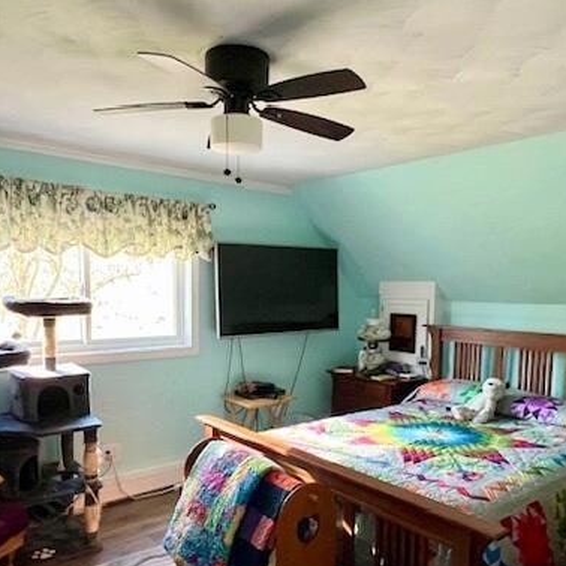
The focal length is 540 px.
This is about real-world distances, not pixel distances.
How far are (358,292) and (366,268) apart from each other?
33cm

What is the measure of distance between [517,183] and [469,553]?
7.62 feet

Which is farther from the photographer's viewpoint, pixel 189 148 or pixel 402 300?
pixel 402 300

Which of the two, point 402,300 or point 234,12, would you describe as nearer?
point 234,12

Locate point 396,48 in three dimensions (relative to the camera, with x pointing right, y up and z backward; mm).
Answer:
(391, 797, -1971)

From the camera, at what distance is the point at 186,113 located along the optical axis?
2669mm

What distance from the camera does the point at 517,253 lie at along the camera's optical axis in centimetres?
366

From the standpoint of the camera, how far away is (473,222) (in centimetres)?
367

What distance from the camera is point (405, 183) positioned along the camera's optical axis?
3.78 m

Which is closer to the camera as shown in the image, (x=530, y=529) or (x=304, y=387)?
(x=530, y=529)

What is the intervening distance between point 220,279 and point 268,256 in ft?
1.54

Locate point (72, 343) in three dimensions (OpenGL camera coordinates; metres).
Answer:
(-1.38, -0.41, -3.49)

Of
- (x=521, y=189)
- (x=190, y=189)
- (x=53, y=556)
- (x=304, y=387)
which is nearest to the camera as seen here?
(x=53, y=556)

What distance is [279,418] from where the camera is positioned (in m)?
4.36

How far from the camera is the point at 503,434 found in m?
2.92

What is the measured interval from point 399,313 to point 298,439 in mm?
2136

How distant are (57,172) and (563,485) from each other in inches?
128

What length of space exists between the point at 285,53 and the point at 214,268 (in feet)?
7.26

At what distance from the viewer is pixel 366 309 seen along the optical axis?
16.6 ft

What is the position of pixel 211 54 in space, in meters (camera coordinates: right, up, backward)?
(-0.24, 0.76, -1.92)

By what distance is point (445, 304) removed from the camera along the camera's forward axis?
4.38 metres

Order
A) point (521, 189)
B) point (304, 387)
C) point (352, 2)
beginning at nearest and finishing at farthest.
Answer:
point (352, 2)
point (521, 189)
point (304, 387)

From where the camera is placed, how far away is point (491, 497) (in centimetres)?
201
